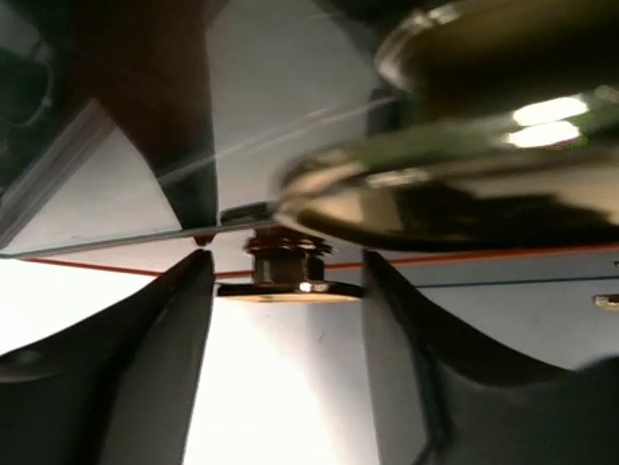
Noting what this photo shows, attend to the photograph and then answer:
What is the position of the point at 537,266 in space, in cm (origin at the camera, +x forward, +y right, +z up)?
(21.9, 9.4, -1.4)

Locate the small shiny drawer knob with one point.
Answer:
(288, 280)

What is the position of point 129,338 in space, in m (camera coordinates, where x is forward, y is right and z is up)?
(0.086, -0.029, -0.017)

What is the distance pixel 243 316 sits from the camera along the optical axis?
0.310 meters

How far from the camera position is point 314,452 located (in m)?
0.268

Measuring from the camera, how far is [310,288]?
146 millimetres

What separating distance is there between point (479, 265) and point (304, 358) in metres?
0.104

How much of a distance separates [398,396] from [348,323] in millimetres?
178

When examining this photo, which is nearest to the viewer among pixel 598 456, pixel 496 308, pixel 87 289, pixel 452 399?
pixel 598 456

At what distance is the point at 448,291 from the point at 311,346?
79 millimetres

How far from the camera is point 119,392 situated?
0.076m

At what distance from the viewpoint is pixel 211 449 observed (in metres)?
0.307

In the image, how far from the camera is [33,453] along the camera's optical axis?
5.8 centimetres

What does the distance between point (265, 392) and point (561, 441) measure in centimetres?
26.3

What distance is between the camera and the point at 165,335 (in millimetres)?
100

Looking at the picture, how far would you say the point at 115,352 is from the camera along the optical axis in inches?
3.11

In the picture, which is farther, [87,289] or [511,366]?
[87,289]

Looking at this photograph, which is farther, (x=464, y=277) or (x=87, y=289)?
(x=87, y=289)
